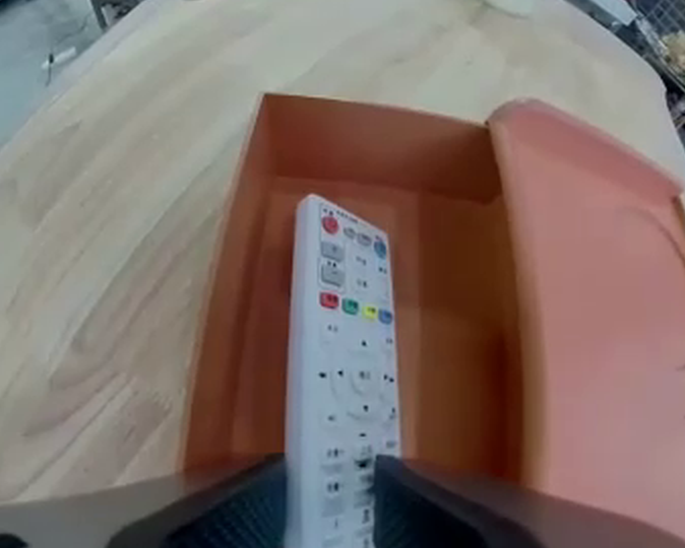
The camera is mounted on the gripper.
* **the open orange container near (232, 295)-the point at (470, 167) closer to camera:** open orange container near (232, 295)
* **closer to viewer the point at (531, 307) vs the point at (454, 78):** point at (531, 307)
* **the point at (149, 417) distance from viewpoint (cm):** 12
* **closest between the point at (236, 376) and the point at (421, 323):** point at (236, 376)
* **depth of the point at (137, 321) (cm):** 14
